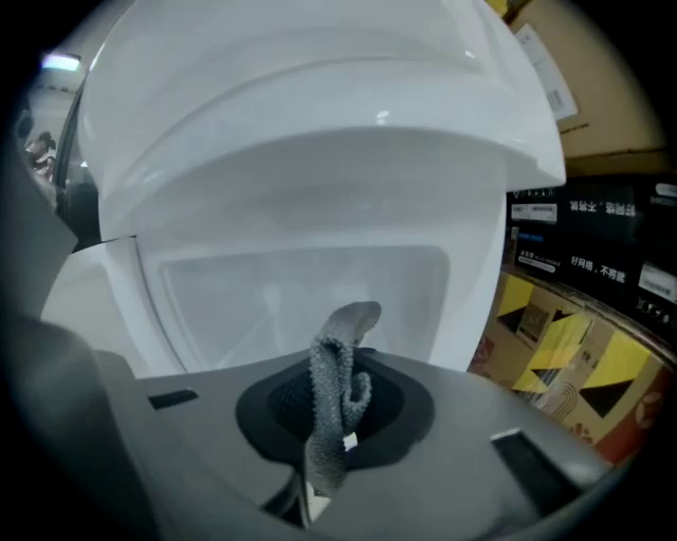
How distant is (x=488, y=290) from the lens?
0.070 meters

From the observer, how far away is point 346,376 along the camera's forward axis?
74mm

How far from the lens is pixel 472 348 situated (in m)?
0.079
